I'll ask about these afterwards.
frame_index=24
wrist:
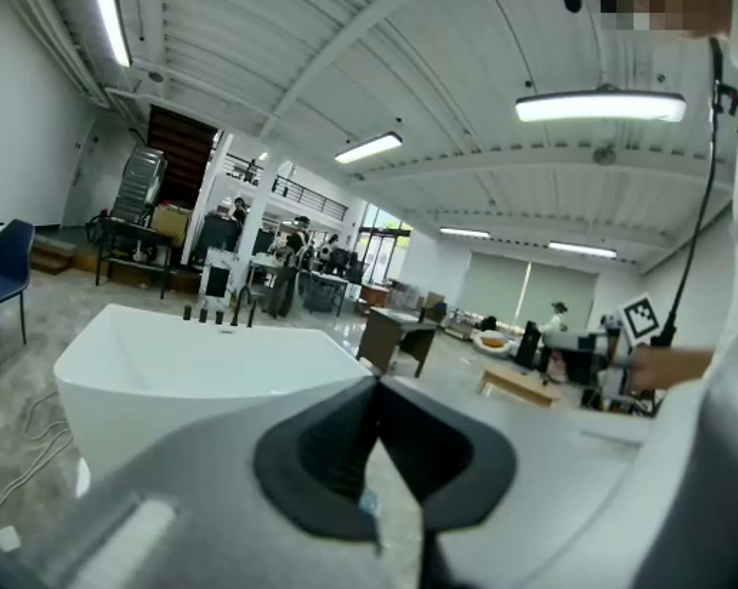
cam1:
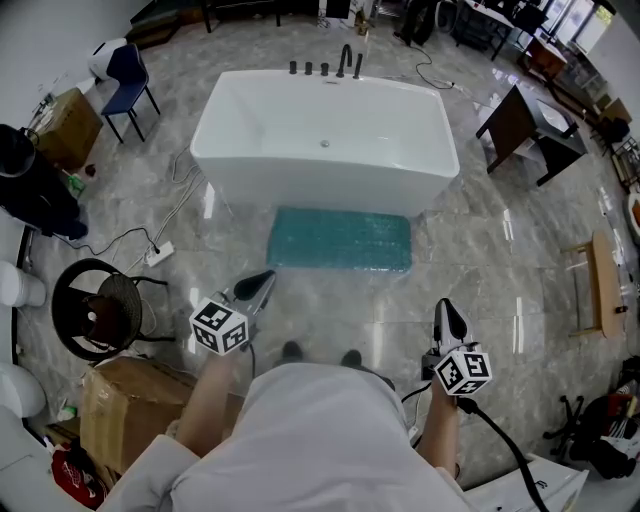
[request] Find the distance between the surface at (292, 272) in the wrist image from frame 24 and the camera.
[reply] Roughly 13.2 feet from the viewpoint.
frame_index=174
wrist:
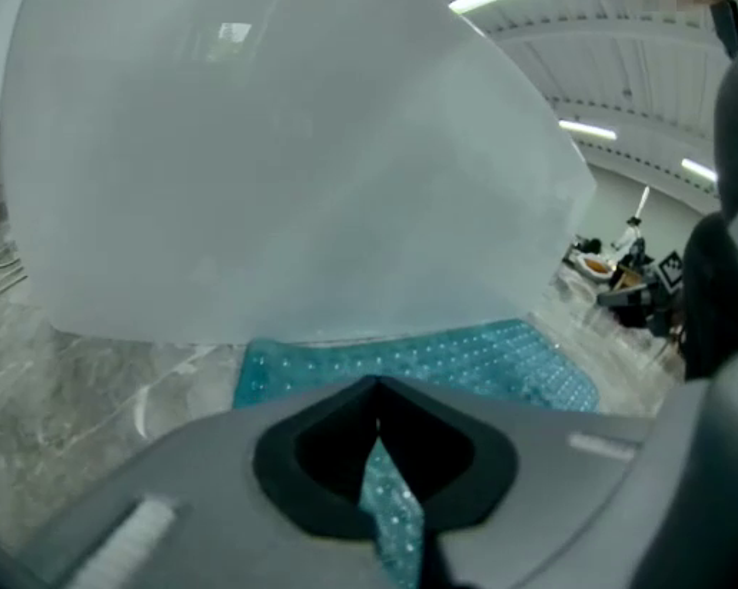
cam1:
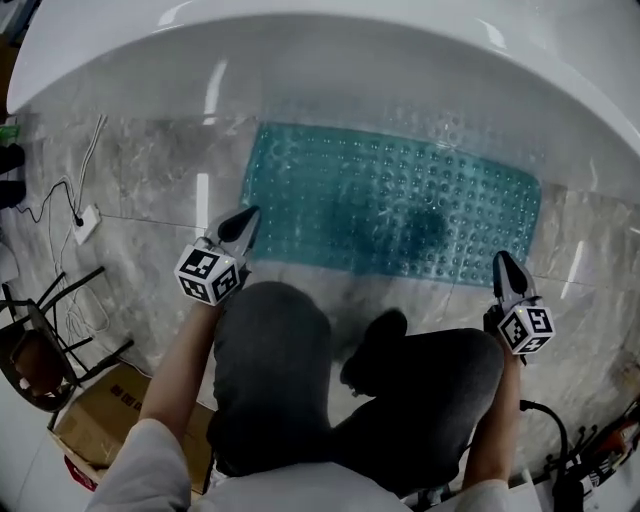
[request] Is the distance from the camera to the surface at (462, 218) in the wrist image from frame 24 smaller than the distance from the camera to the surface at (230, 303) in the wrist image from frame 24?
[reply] no
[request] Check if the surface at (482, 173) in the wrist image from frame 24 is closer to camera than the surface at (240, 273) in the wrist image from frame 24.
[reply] yes
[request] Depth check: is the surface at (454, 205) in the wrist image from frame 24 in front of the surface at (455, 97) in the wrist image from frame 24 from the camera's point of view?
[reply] no
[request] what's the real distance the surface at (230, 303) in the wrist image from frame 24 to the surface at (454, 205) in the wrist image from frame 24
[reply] approx 18.4 feet
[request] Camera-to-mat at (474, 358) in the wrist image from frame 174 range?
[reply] The camera is 1.8 feet from the mat at (474, 358) in the wrist image from frame 174.
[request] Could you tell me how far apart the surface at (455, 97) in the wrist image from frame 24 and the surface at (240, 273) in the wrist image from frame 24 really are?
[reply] I'd say 15.3 feet.
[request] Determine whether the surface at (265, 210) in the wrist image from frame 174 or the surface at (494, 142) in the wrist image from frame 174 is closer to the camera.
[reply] the surface at (265, 210) in the wrist image from frame 174
